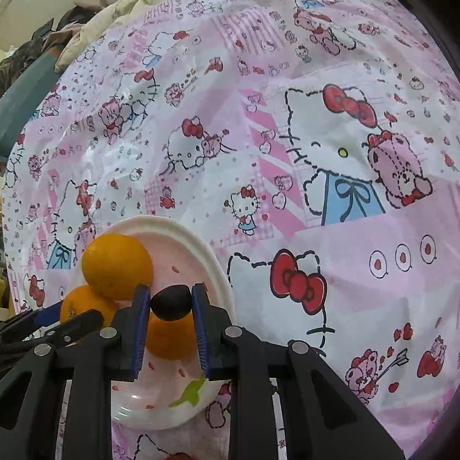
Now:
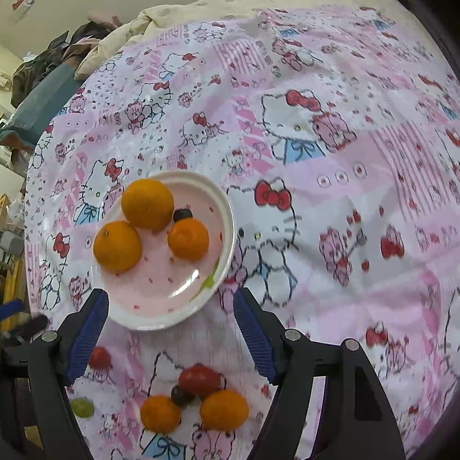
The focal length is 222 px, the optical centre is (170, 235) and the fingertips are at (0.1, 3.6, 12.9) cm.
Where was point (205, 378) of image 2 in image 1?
out of view
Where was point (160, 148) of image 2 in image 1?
[138, 173]
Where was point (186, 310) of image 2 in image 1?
[166, 417]
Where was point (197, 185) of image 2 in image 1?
[185, 244]
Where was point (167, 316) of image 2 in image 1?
[145, 413]
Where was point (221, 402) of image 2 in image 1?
out of view
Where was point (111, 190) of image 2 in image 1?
[82, 227]
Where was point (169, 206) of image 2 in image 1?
[144, 273]
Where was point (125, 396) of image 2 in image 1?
[113, 456]
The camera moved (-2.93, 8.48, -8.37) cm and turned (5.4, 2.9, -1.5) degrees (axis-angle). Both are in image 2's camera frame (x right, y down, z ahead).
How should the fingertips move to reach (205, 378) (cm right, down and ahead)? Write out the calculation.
In image 1: out of view, so can't triangulate
Depth ≈ 16.6 cm
Right of the camera ≈ 3.1 cm
Down from the camera ≈ 12.8 cm
From the fingertips = (right, down, depth) - fingertips = (3.1, 12.8, 16.6) - (0.1, 3.6, 12.9) = (3.0, 9.2, 3.7) cm
If I closed now, would that point be between the fingertips? no
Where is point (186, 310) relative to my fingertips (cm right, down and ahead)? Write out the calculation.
In image 1: (166, 417)
Lens distortion: too large to triangulate
Depth ≈ 20.0 cm
Right of the camera ≈ 1.5 cm
Down from the camera ≈ 7.0 cm
From the fingertips = (right, down, depth) - fingertips = (1.5, 7.0, 20.0) - (0.1, 3.6, 12.9) = (1.4, 3.4, 7.1) cm
If I closed now, would that point be between the fingertips? no
